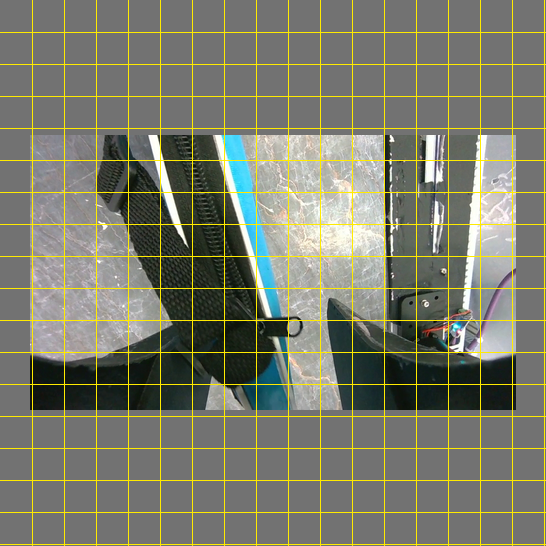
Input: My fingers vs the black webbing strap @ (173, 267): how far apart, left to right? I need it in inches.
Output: 1.6 inches left
